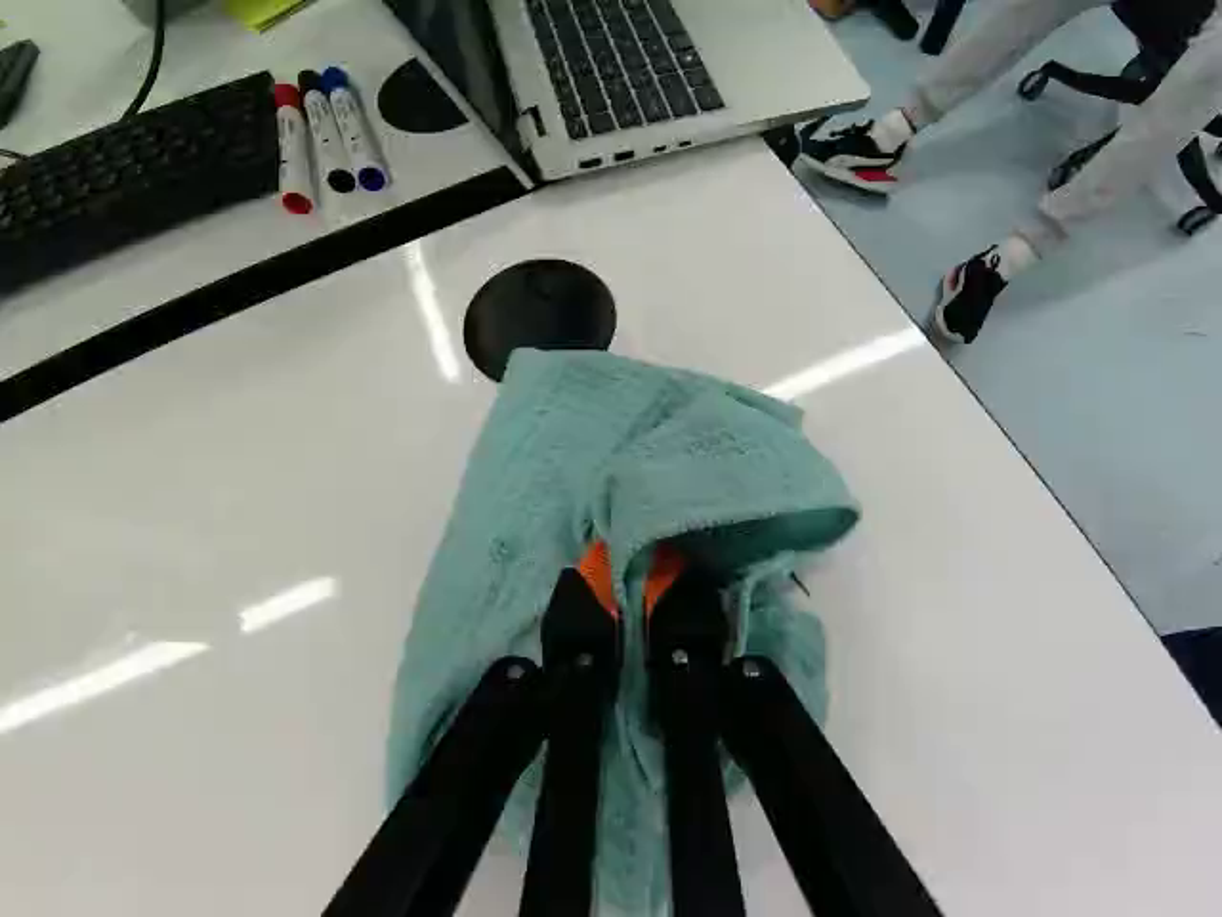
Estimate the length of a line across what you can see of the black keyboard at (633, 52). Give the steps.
Actual size ≈ 10.3 cm
Endpoints: (548, 71), (692, 40)
Size in pixels = √((692 - 548)² + (71 - 40)²) = 147 px
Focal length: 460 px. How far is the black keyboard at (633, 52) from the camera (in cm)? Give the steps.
Depth = focal length · actual size / size in pixels = 460 · 10.3 / 147 = 32.2 cm
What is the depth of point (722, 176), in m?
0.30
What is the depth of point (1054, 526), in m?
0.22
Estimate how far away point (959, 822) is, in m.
0.18
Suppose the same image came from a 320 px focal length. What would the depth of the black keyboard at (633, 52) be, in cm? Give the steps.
Depth = focal length · actual size / size in pixels = 320 · 10.3 / 147 = 22.4 cm
